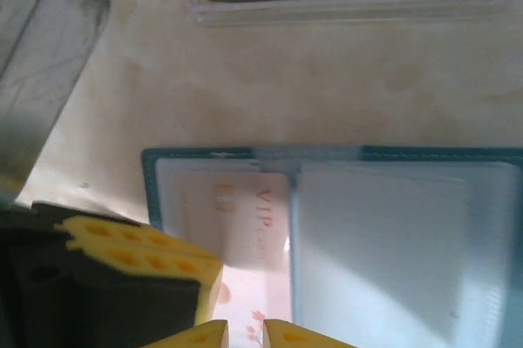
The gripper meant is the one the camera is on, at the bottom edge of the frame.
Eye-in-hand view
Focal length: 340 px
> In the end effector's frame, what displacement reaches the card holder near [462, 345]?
0.082 meters right, 0.031 meters down and 0.023 meters forward
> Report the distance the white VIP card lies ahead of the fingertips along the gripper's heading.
about 0.061 meters
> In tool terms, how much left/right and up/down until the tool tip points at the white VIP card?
0.006 meters left and 0.006 meters up
